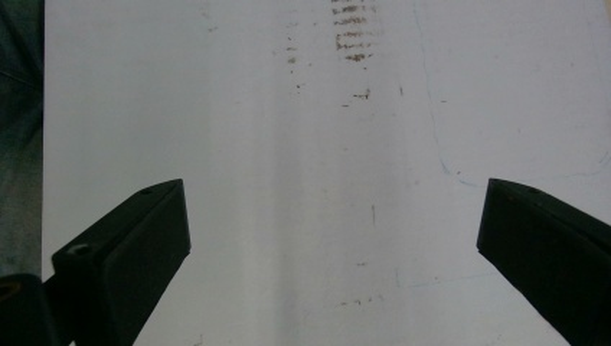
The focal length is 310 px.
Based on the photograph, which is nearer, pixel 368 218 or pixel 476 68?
pixel 368 218

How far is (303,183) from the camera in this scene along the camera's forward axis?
0.24 meters

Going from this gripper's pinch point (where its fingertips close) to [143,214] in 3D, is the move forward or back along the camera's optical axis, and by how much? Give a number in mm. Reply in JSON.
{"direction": "back", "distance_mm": 39}

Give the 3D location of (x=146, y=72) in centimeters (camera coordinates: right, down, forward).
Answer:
(-12.2, -7.7, 23.9)

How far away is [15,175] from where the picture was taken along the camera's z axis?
1.007ft

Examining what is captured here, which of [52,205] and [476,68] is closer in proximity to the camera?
[52,205]

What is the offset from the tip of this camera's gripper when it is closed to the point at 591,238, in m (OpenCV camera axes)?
(0.050, 0.007, -0.049)

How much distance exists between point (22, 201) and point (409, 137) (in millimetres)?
368

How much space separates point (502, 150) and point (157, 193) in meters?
0.28

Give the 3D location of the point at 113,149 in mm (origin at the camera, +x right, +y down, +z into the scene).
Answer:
(-141, -17, 229)

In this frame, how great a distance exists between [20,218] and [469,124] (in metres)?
0.42

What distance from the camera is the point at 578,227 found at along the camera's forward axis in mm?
66

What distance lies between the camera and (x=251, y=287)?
229mm

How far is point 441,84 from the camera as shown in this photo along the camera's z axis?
272 mm

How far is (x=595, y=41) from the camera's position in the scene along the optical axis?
11.89 inches

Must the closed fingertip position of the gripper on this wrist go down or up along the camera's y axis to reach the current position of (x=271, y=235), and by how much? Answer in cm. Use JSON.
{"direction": "down", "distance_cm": 4.1}

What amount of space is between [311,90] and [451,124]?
0.406ft

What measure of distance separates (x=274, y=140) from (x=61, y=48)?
0.569 feet

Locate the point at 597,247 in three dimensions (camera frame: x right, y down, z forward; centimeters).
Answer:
(5.8, 1.5, 6.1)

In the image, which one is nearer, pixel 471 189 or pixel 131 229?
pixel 131 229

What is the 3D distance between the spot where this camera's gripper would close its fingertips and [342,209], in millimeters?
137

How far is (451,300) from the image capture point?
24.8 cm

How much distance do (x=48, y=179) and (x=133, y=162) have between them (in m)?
0.06

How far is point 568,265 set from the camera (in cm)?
6.6

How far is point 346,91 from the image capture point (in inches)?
10.20

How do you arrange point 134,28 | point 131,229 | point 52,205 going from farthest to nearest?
1. point 134,28
2. point 52,205
3. point 131,229

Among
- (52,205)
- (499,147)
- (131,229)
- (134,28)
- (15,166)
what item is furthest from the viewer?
(15,166)
